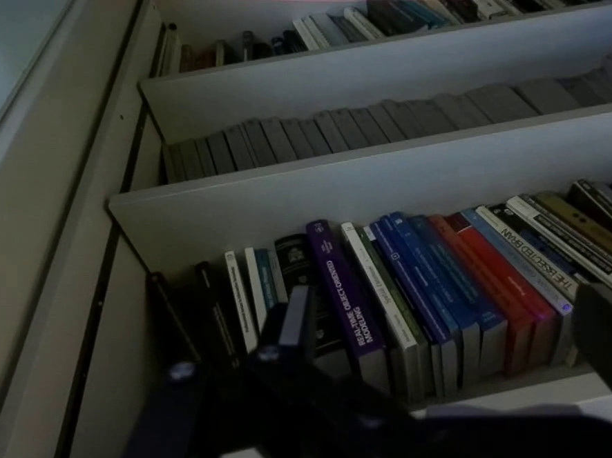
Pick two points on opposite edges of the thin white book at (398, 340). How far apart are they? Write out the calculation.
Real size ≈ 25.4 cm
Endpoints: (363, 245), (421, 399)
Size in the image = √((421 - 363)² + (399 - 245)²) = 165 px
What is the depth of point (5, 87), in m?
0.565
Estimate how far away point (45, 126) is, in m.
0.578
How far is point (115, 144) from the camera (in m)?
0.732
